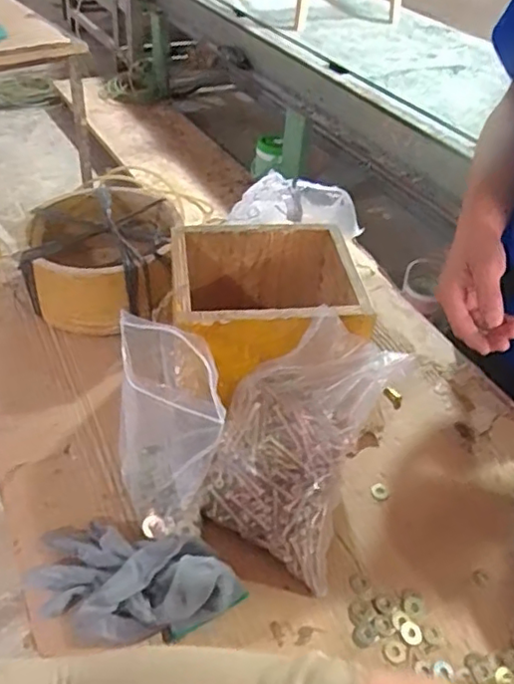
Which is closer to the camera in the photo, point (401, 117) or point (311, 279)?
point (311, 279)

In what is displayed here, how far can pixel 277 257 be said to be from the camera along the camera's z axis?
778 millimetres

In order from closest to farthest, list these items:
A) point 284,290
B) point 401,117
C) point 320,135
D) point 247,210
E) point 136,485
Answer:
point 136,485 → point 284,290 → point 247,210 → point 401,117 → point 320,135

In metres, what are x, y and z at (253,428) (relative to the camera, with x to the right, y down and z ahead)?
(-0.003, 0.087, 0.625)

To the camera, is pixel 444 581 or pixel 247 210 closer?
pixel 444 581

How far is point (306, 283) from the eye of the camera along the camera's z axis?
81.2cm

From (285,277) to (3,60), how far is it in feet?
4.733

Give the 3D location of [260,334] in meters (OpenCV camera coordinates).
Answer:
(0.004, -0.009, 0.634)

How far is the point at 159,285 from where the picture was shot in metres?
0.824

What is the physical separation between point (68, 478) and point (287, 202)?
0.475m

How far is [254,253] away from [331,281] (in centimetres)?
11.6

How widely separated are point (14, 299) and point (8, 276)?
0.074m

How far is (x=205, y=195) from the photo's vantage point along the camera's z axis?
2.704 meters

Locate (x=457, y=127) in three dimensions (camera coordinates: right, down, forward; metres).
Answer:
(0.640, -0.683, 1.891)

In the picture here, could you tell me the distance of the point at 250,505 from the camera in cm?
59.7

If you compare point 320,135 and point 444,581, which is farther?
point 320,135

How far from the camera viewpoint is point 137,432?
586 millimetres

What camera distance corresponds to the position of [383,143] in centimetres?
221.5

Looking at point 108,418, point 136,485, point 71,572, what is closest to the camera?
point 71,572

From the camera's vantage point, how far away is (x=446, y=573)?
62.7 cm

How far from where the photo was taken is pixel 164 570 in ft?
1.829

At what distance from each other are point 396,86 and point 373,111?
0.140 metres

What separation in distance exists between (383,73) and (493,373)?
5.987ft
